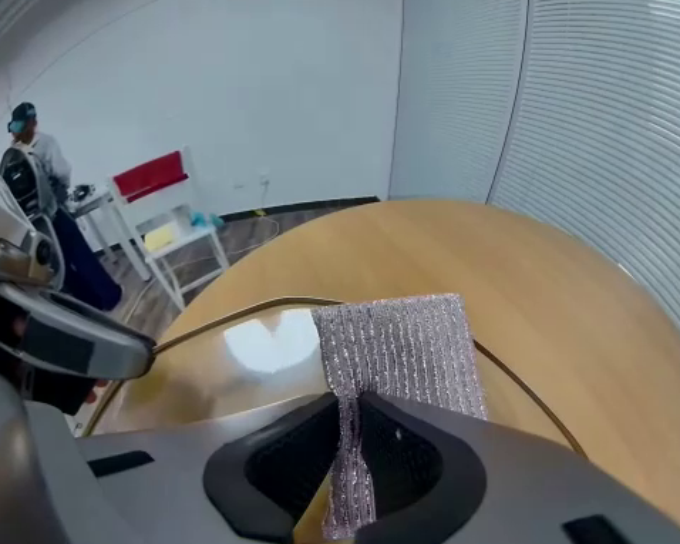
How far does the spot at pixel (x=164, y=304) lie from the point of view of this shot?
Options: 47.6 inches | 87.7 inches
47.6 inches
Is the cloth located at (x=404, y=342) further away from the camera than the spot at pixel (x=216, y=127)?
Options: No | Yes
No
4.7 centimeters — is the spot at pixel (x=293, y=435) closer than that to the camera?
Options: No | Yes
No
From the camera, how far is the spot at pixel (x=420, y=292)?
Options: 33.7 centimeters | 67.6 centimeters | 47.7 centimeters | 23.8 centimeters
23.8 centimeters
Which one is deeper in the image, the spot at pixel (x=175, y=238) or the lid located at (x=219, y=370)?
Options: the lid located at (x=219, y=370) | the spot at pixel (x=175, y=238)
the spot at pixel (x=175, y=238)
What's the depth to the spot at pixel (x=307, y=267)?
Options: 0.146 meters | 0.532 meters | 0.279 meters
0.279 meters
